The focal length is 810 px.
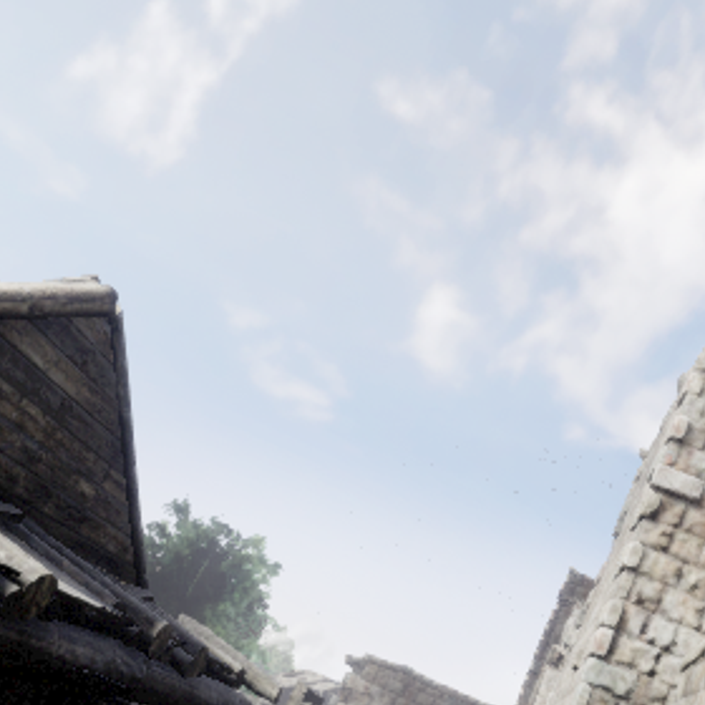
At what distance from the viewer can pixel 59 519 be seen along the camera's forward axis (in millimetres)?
11081

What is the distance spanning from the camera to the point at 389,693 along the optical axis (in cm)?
2346

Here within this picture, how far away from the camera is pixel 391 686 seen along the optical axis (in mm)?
23555

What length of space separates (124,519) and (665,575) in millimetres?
8024

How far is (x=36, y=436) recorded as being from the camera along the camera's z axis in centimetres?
1034

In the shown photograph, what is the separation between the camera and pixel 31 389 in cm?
1007

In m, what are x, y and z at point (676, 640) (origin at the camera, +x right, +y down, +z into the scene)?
(4.32, 3.87, 9.93)

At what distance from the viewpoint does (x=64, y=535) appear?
1124 centimetres

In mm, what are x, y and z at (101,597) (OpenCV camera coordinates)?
(-2692, 2748, 8768)

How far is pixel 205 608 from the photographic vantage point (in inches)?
1296

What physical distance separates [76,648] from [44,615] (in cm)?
54

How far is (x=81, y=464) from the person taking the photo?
11.2 m

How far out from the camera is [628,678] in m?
9.78

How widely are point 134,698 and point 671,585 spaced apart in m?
7.03

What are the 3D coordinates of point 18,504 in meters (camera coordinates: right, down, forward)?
(-4.12, 2.01, 10.34)
